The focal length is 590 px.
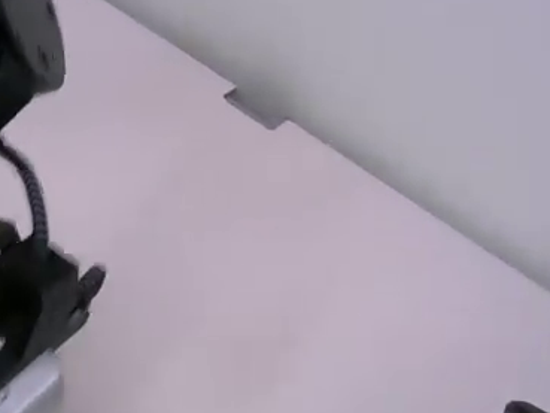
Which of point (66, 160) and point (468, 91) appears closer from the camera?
point (66, 160)

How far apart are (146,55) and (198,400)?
1.247ft

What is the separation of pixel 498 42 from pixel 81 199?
35.3cm

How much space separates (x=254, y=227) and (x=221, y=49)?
24.3 centimetres

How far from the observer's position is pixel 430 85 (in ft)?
1.752

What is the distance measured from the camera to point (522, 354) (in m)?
0.480

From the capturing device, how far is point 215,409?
1.192 ft

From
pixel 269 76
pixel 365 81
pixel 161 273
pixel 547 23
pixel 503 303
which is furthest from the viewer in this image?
pixel 269 76

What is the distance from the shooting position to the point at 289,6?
56.9cm

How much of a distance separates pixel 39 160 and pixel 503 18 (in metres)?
0.383

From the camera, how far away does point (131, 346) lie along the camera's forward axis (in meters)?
0.374

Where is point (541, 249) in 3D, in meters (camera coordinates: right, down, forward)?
(0.237, 0.039, 0.550)

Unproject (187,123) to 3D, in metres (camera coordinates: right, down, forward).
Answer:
(-0.084, -0.079, 0.550)

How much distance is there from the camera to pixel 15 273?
172mm

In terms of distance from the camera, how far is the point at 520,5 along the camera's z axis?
18.37 inches

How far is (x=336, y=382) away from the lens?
0.406 meters

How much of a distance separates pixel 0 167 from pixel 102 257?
0.116 meters

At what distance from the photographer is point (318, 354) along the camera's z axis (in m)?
0.418

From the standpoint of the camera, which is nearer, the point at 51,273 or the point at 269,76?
the point at 51,273

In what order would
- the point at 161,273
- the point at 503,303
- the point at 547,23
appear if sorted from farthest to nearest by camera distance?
the point at 503,303, the point at 547,23, the point at 161,273

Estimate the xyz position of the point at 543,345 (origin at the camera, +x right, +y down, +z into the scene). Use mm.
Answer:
(216, 113, 495)

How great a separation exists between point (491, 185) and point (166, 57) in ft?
1.129

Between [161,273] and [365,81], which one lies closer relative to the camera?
[161,273]
